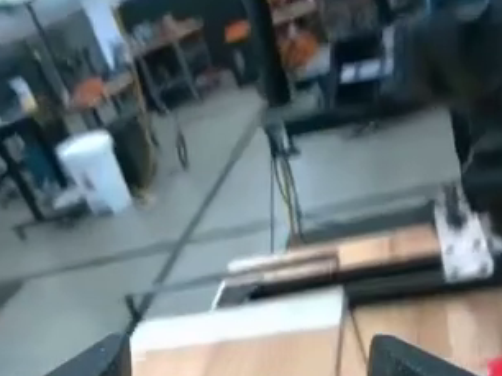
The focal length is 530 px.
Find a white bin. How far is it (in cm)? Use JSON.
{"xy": [87, 158], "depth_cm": 402.1}
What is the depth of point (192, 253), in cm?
308.6
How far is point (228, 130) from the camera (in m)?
5.15
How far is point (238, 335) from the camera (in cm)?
43.1
